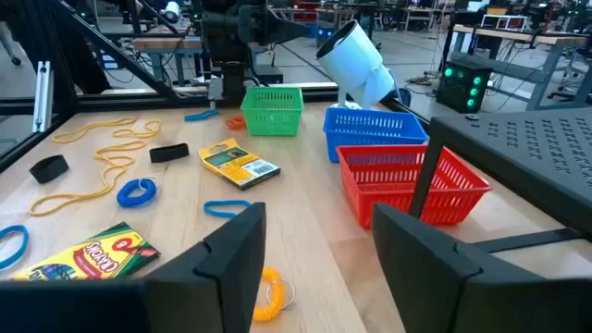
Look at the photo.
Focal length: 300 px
Depth estimate for the Crayola crayon box @ <114, 253>, please. [cm]
approx. 28.9cm
Side of the blue basket @ <350, 124> with respect to the end effector: left or right?
right
Please say if the Crayola crayon box @ <114, 253> is on the left or right of the tool.
left
left or right of the gripper, the red basket @ <381, 167>?
right
From the tips of the fingers, how far forward along the approach axis is the red basket @ <381, 167> in cm?
approx. 29.2cm
What is the forward (approach-axis) distance from the jaw tips to the blue basket @ <350, 124> in cm?
approx. 43.6cm
